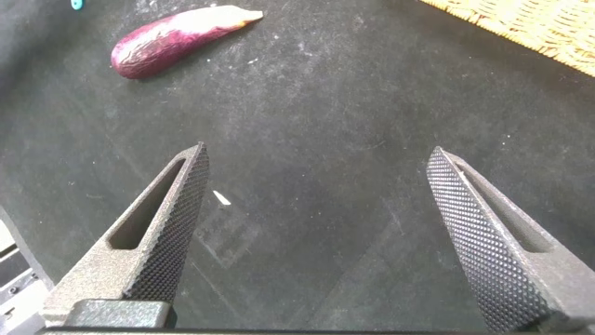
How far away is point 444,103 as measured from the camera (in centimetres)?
26.2

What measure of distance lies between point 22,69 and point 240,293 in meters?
0.431

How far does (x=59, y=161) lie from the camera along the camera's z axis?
13.95 inches

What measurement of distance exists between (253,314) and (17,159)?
0.358m

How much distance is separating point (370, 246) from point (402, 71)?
0.161 meters

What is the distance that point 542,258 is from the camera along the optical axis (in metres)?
0.079

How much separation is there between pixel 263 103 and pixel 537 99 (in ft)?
0.783

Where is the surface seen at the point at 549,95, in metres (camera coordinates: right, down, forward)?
(0.206, -0.061, 0.242)

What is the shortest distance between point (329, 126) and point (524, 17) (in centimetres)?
17.9

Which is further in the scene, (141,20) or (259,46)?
(141,20)

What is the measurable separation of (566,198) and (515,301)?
20.4 centimetres

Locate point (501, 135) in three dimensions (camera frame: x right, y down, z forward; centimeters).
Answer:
(16.8, -2.9, 24.4)

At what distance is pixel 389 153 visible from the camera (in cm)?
26.3

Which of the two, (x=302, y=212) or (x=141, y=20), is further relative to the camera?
(x=141, y=20)

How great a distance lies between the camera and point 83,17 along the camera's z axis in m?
0.407

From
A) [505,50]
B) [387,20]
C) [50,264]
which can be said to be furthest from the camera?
[50,264]

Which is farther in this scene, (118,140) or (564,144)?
(118,140)

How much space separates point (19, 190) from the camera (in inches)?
14.15

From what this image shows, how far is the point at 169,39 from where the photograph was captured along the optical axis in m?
0.318

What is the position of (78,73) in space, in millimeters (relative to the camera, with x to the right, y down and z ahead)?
(-278, -125, 382)

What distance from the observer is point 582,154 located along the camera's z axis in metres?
0.226

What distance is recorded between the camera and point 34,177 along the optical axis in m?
0.358

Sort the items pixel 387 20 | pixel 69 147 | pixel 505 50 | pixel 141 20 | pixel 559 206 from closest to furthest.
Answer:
pixel 559 206 → pixel 505 50 → pixel 387 20 → pixel 69 147 → pixel 141 20
